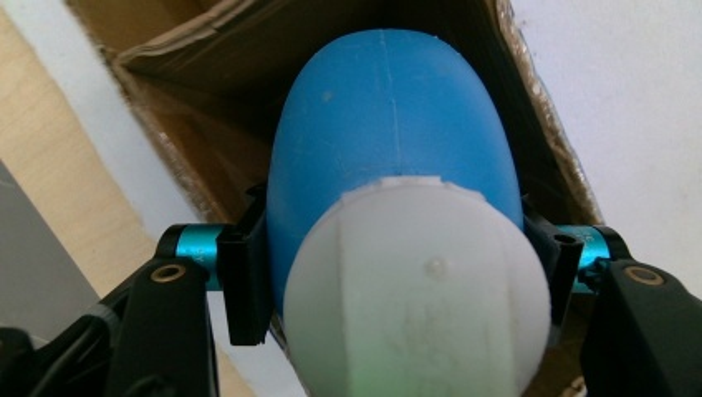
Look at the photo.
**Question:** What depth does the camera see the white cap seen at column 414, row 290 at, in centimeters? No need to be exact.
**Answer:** I'd say 5 centimeters.

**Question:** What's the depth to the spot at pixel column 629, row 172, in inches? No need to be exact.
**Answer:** Looks like 10 inches.

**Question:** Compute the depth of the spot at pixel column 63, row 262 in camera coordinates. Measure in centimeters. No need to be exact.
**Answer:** I'd say 106 centimeters.

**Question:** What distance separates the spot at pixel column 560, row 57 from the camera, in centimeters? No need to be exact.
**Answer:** That's 25 centimeters.

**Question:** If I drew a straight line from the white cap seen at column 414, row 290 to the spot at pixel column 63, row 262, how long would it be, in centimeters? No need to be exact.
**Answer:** Straight line: 134 centimeters.

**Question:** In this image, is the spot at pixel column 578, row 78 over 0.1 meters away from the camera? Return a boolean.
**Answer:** true

